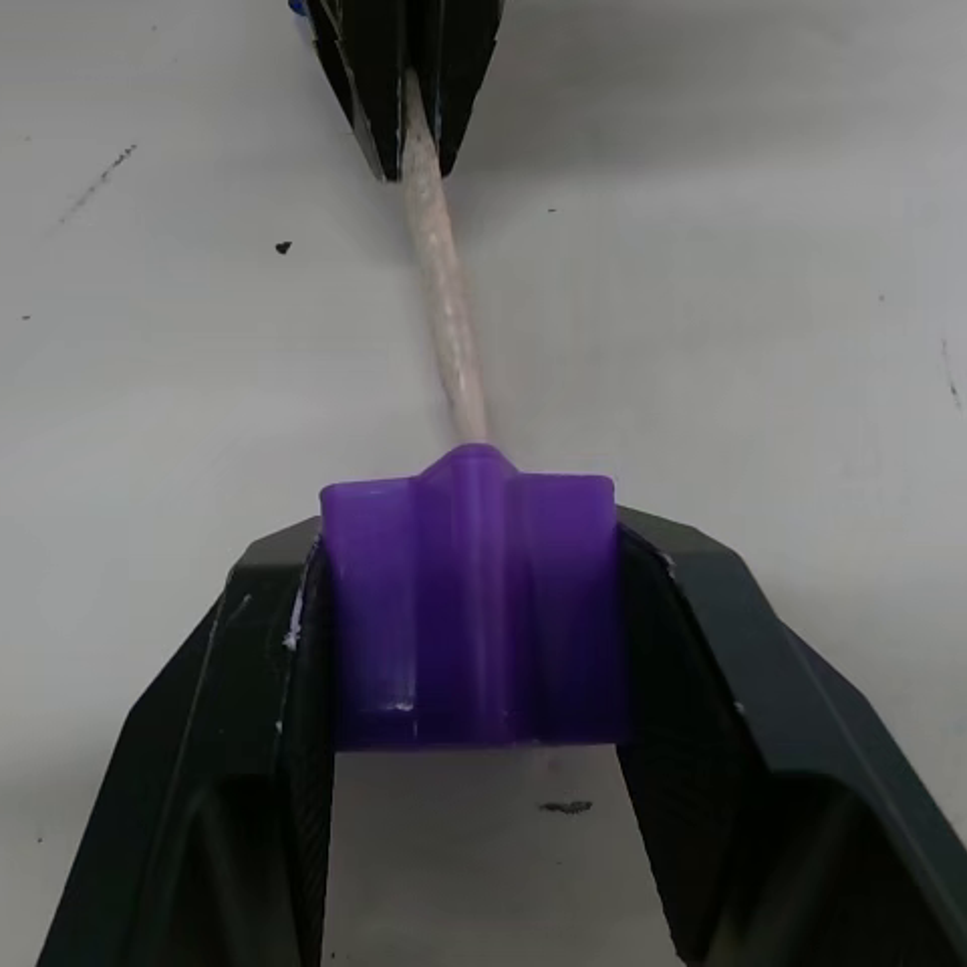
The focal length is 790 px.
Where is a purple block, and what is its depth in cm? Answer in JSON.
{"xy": [474, 565], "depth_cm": 8.0}
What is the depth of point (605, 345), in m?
0.111
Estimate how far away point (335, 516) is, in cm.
8.6
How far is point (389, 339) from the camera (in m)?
0.114
